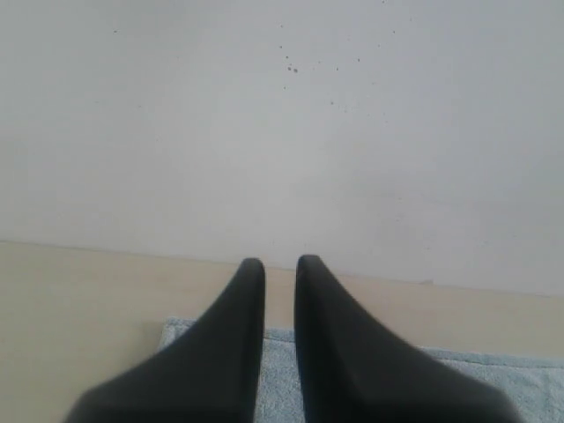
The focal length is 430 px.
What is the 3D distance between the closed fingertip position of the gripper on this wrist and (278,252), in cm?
61.0

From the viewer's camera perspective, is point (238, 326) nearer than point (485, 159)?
Yes

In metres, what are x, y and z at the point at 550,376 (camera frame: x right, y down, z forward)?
(0.338, 0.232, 0.548)

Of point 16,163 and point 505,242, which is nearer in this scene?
point 16,163

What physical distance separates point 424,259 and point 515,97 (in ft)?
0.972

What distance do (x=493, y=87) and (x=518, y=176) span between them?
157 millimetres

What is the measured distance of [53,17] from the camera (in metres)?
0.594

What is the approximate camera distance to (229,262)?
0.722 m

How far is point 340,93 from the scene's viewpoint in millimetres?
658

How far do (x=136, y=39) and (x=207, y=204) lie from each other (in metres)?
0.262

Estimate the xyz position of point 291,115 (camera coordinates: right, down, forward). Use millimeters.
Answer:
(17, -117, 661)

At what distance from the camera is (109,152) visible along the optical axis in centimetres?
65.2

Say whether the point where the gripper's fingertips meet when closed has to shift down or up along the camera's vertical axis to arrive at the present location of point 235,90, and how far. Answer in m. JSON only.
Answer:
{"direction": "up", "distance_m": 0.182}

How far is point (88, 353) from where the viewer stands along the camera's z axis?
0.458 meters

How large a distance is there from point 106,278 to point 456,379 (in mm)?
620

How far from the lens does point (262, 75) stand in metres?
0.641

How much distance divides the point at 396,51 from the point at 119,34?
0.397m

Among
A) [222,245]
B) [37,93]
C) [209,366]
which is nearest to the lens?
[209,366]

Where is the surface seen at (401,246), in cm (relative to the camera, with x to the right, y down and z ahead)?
(20.6, 9.3, 74.0)

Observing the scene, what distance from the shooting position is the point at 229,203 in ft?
2.272

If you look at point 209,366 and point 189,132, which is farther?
point 189,132

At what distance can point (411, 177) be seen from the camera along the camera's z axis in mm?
705

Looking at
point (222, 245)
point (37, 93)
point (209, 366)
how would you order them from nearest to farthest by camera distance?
point (209, 366) → point (37, 93) → point (222, 245)

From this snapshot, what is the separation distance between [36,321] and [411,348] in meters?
0.534

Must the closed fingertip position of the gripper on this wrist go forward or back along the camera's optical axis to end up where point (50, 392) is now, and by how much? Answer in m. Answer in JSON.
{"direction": "forward", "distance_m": 0.282}

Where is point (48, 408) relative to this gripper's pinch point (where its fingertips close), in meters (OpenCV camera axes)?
(-0.205, 0.158, 0.264)

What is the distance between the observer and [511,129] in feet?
2.276
